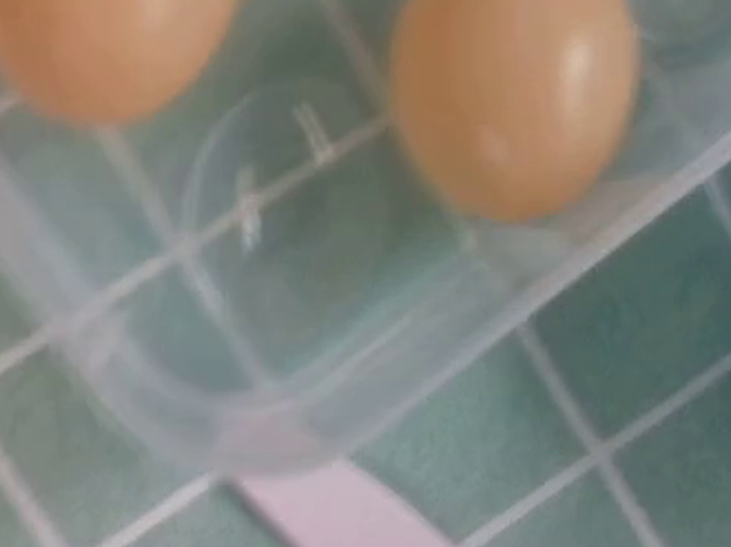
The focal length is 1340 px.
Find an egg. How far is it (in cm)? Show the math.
Position in the image: (515, 54)
Endpoints: (390, 73), (639, 73)
Apparent size = 639 - 390 = 249 px
Actual size ≈ 4.3 cm
Depth = focal length * actual size / apparent size = 1340 * 4.3 / 249 = 23.1 cm
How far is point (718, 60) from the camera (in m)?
0.27
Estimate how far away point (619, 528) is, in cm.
27.0
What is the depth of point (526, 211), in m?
0.23
